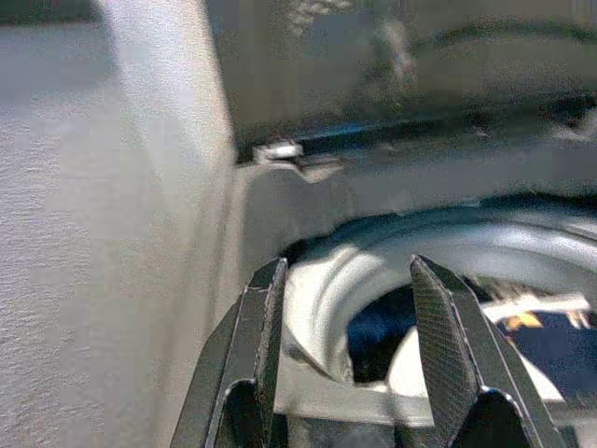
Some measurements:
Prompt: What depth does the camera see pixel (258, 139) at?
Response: Approx. 40.2 cm.

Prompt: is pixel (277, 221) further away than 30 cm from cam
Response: Yes.

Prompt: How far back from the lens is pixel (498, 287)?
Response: Approx. 51.5 cm.

